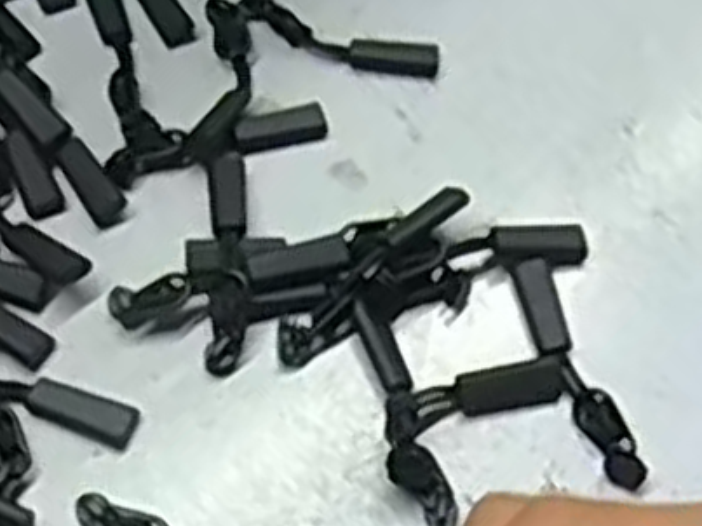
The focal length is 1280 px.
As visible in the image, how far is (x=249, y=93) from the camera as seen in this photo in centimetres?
32.8

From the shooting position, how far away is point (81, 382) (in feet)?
0.935

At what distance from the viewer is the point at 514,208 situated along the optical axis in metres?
0.313

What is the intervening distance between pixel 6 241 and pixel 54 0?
7.7 cm

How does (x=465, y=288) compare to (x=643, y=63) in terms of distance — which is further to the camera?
(x=643, y=63)

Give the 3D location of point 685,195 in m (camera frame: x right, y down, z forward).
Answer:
(0.084, -0.017, 0.318)

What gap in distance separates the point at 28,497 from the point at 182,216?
7.6cm

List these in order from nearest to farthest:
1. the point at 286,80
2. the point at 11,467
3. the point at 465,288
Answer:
the point at 11,467 → the point at 465,288 → the point at 286,80

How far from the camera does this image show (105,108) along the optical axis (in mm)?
322

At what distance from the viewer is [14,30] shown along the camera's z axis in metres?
0.333

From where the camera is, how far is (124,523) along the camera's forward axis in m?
0.265

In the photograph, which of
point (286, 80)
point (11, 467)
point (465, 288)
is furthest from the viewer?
point (286, 80)

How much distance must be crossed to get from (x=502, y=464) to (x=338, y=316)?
0.163 feet

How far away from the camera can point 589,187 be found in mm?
318

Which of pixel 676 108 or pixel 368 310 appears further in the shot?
pixel 676 108

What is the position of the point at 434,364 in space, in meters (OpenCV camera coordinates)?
(0.019, 0.023, 0.291)

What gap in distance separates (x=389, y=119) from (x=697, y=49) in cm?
8.8

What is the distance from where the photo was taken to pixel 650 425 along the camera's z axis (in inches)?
11.23

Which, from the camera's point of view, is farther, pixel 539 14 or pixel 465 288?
pixel 539 14

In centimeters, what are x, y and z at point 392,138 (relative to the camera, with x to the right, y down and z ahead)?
(1.1, -3.2, 32.4)

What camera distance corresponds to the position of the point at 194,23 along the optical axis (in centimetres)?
33.7
